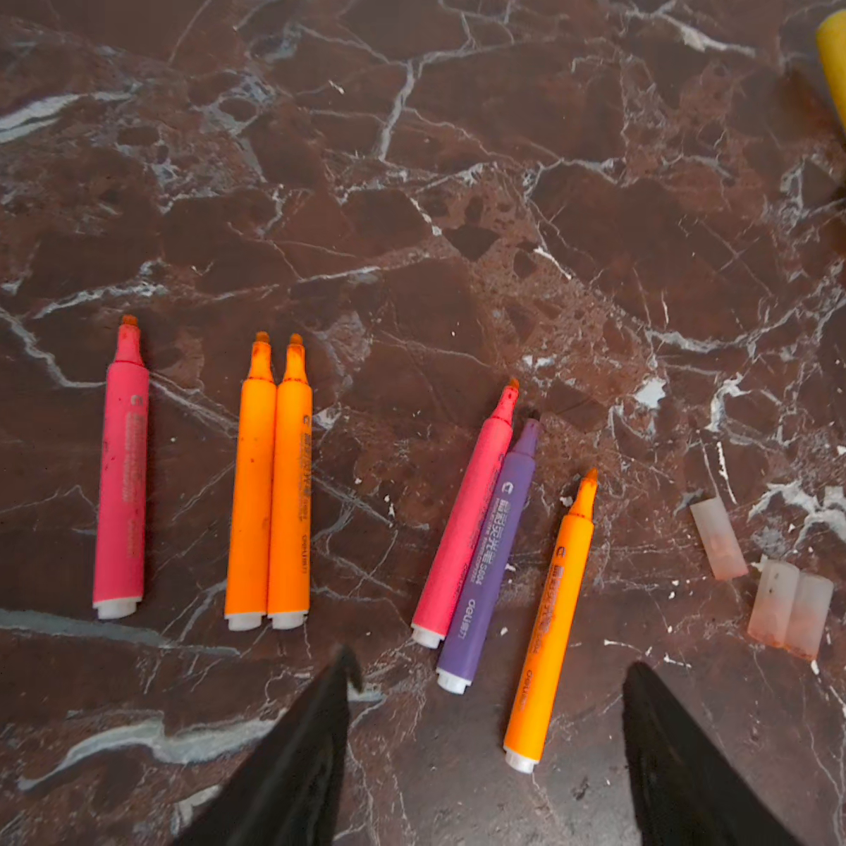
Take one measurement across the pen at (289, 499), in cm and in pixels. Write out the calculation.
Physical size ≈ 12.2 cm
Edges: (288, 629), (292, 336)
Size in pixels = sqrt((292 - 288)^2 + (629 - 336)^2) = 293 px
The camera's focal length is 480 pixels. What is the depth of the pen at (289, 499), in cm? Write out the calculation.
Depth = focal length * physical size / size in pixels = 480 * 12.2 / 293 = 20.0 cm
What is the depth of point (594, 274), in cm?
28.2
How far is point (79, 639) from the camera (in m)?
0.184
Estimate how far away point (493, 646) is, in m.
0.210
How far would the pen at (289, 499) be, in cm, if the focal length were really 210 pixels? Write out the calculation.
Depth = focal length * physical size / size in pixels = 210 * 12.2 / 293 = 8.7 cm
